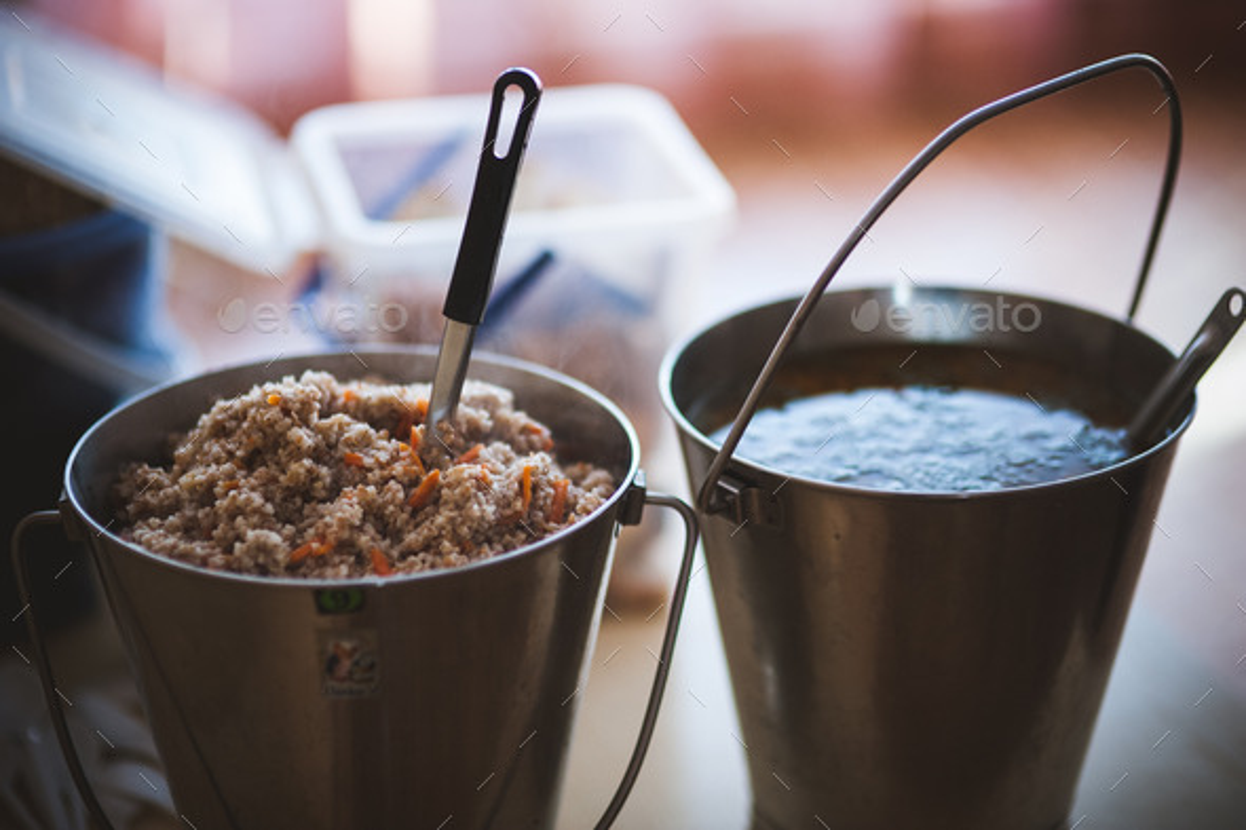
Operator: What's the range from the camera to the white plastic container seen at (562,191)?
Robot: ~1379 millimetres
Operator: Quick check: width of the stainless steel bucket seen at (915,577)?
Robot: ~227 millimetres
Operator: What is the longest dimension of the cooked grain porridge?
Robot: ~242 millimetres
